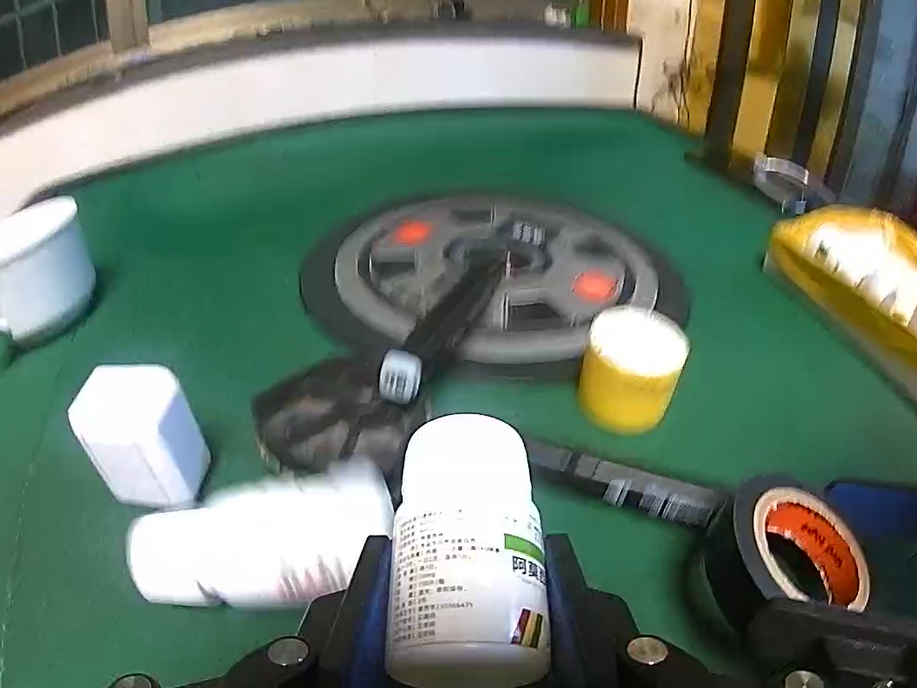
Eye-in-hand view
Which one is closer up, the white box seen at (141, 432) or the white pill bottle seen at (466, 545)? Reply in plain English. Weighing the white box seen at (141, 432) against the white pill bottle seen at (466, 545) for camera distance, the nearer is the white pill bottle.
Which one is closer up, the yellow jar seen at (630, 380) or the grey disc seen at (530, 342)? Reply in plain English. Weighing the yellow jar seen at (630, 380) against the grey disc seen at (530, 342) for camera distance, the nearer is the yellow jar.
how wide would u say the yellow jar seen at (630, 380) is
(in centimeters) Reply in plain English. The width across the yellow jar seen at (630, 380) works out to 3.8 cm.
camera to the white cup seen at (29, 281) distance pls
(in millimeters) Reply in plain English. Along the camera's viewing axis, the white cup seen at (29, 281) is 212 mm out.
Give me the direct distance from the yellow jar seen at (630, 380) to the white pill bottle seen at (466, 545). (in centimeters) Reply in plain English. The vector from the yellow jar seen at (630, 380) to the white pill bottle seen at (466, 545) has a length of 11.4 cm.
